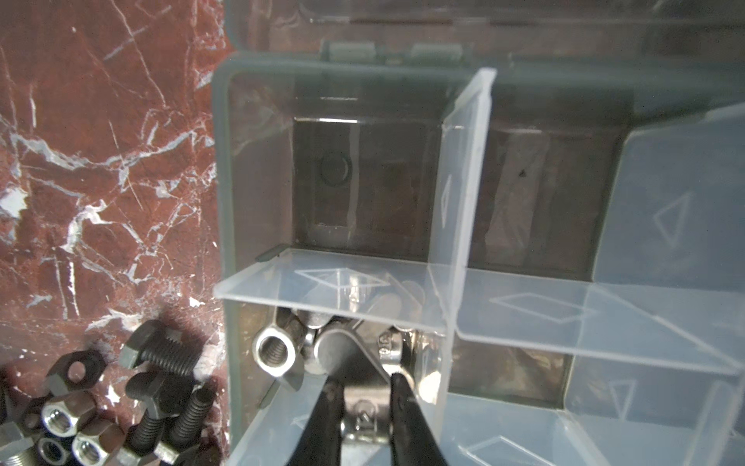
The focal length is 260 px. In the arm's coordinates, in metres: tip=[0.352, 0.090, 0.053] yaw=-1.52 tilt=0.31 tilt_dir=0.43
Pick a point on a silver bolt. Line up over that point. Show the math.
Silver bolt: pixel (362, 417)
Spot straight below the gripper: (365, 383)
Gap right in the picture ≈ 0.001 m
Gap up in the picture ≈ 0.001 m
Picture right, in the arm's axes = (cos(yaw), sin(yaw)) = (cos(-1.52), sin(-1.52)) = (0.051, -0.999)
Picture up, in the arm's axes = (-sin(yaw), cos(yaw)) = (0.999, 0.051)
Move = gap right × picture right + gap up × picture up = 0.001 × (0.051, -0.999) + 0.001 × (0.999, 0.051) = (0.001, -0.001) m
New position = tip + move = (0.352, 0.090) + (0.001, -0.001) = (0.353, 0.089) m
Distance to move = √(0.001² + (-0.001)²) = 0.001 m
Lined up already (within 0.02 m)? 0.001 < 0.02, so yes
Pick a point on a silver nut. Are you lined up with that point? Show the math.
Silver nut: pixel (275, 355)
Spot straight below the gripper: (365, 383)
Gap right in the picture ≈ -0.038 m
Gap up in the picture ≈ 0.002 m
Picture right, in the arm's axes = (cos(yaw), sin(yaw)) = (cos(-1.52), sin(-1.52)) = (0.051, -0.999)
Picture up, in the arm's axes = (-sin(yaw), cos(yaw)) = (0.999, 0.051)
Move = gap right × picture right + gap up × picture up = -0.038 × (0.051, -0.999) + 0.002 × (0.999, 0.051) = (0.000, 0.038) m
New position = tip + move = (0.352, 0.090) + (0.000, 0.038) = (0.352, 0.128) m
Distance to move = √(0.000² + 0.038²) = 0.038 m
Lined up (within 0.02 m)? 0.038 ≥ 0.02, so no
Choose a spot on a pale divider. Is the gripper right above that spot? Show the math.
Pale divider: pixel (335, 282)
Spot straight below the gripper: (365, 383)
Gap right in the picture ≈ -0.011 m
Gap up in the picture ≈ 0.034 m
Picture right, in the arm's axes = (cos(yaw), sin(yaw)) = (cos(-1.52), sin(-1.52)) = (0.051, -0.999)
Picture up, in the arm's axes = (-sin(yaw), cos(yaw)) = (0.999, 0.051)
Move = gap right × picture right + gap up × picture up = -0.011 × (0.051, -0.999) + 0.034 × (0.999, 0.051) = (0.033, 0.013) m
New position = tip + move = (0.352, 0.090) + (0.033, 0.013) = (0.385, 0.103) m
Distance to move = √(0.033² + 0.013²) = 0.035 m
Lined up (within 0.02 m)? 0.035 ≥ 0.02, so no
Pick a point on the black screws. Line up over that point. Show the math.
Black screws: pixel (161, 355)
Spot straight below the gripper: (365, 383)
Gap right in the picture ≈ -0.116 m
Gap up in the picture ≈ -0.020 m (as if seen from straight overhead; perspective puts the point's pixel above the landing spot)
Picture right, in the arm's axes = (cos(yaw), sin(yaw)) = (cos(-1.52), sin(-1.52)) = (0.051, -0.999)
Picture up, in the arm's axes = (-sin(yaw), cos(yaw)) = (0.999, 0.051)
Move = gap right × picture right + gap up × picture up = -0.116 × (0.051, -0.999) + (-0.020) × (0.999, 0.051) = (-0.026, 0.115) m
New position = tip + move = (0.352, 0.090) + (-0.026, 0.115) = (0.326, 0.205) m
Distance to move = √((-0.026)² + 0.115²) = 0.118 m
Lined up already (within 0.02 m)? 0.118 ≥ 0.02, so no
